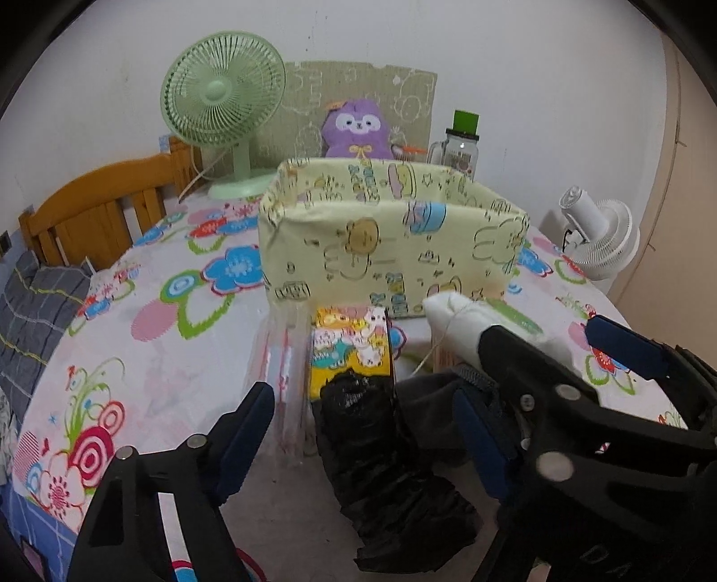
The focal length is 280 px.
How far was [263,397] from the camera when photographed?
0.328 feet

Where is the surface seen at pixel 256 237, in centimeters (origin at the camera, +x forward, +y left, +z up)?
(31.9, 13.1, 9.4)

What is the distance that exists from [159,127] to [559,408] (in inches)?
32.29

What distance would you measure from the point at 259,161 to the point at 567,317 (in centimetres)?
67.7

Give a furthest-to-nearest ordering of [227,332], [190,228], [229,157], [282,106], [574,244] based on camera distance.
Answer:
[574,244]
[229,157]
[282,106]
[190,228]
[227,332]

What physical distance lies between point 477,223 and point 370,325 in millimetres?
100

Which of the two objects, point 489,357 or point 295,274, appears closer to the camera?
point 489,357

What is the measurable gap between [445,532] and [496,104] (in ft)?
2.647

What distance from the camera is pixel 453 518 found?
0.281 ft

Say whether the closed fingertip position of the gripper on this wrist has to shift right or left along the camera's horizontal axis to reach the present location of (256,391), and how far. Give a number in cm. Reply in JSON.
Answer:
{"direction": "left", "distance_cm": 4.1}

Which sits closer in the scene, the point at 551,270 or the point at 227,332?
the point at 227,332

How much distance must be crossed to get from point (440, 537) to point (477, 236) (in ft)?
0.578

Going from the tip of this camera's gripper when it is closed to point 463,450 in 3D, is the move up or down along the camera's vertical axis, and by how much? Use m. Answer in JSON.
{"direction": "down", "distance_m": 0.030}

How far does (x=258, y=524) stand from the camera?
10.4cm

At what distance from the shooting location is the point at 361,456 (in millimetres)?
113

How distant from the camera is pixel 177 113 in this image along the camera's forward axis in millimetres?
282

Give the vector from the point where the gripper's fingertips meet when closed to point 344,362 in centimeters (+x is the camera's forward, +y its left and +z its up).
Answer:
(2.8, 0.9, 0.6)

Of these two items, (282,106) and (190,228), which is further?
(282,106)

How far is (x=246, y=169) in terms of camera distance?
1.521 ft

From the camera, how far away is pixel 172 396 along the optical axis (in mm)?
154

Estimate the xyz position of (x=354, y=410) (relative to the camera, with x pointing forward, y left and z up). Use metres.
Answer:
(0.122, 0.003, -0.045)

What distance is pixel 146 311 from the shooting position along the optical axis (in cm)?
21.2

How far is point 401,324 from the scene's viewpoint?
21.9cm

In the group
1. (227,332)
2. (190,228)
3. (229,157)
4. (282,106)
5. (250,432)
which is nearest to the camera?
(250,432)

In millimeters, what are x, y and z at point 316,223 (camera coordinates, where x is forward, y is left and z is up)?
(154, 26, 52)

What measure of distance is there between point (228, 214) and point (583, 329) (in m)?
0.507

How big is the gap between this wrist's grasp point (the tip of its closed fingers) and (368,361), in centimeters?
3.2
